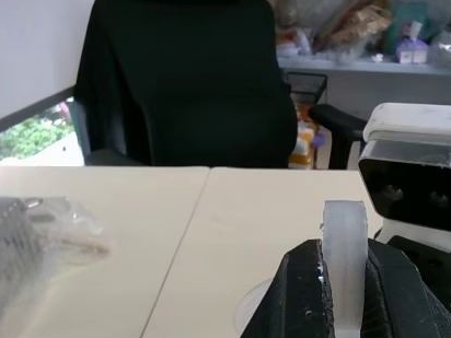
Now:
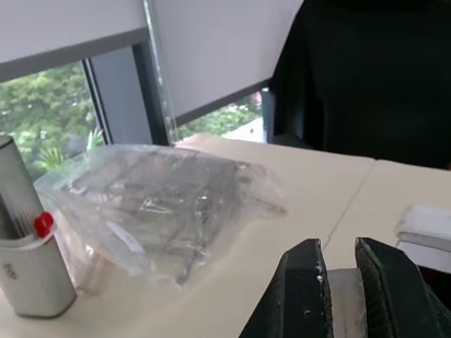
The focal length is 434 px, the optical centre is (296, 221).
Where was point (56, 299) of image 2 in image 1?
out of view
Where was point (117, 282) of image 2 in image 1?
out of view
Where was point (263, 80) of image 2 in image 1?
[65, 89]
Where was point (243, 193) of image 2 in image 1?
[43, 237]
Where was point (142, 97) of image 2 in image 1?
out of view
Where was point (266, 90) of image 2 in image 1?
[71, 100]
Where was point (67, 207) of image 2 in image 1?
out of view
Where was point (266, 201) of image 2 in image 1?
[77, 242]
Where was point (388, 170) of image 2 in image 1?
[225, 177]
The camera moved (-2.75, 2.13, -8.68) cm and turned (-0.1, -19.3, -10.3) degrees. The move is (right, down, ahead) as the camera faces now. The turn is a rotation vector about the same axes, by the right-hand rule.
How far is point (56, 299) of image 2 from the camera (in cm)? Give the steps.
In image 1: out of view, so can't triangulate
Depth by eye ≈ 43.0 cm
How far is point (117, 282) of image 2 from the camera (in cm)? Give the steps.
In image 1: out of view, so can't triangulate
Depth by eye ≈ 48.2 cm
